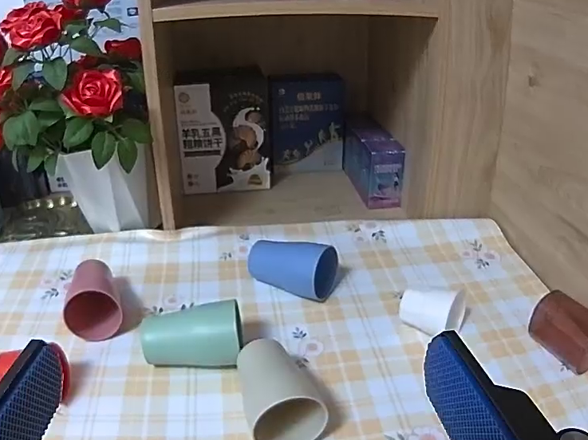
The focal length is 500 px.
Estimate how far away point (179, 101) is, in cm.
88.8
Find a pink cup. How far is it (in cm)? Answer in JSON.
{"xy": [93, 306], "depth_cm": 61.0}
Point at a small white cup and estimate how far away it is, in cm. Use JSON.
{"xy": [435, 310], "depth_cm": 52.3}
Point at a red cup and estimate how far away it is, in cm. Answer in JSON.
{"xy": [572, 331], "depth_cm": 46.5}
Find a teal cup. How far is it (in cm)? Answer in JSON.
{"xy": [204, 335], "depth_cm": 50.1}
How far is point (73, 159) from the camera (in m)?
0.709
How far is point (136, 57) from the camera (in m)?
0.738
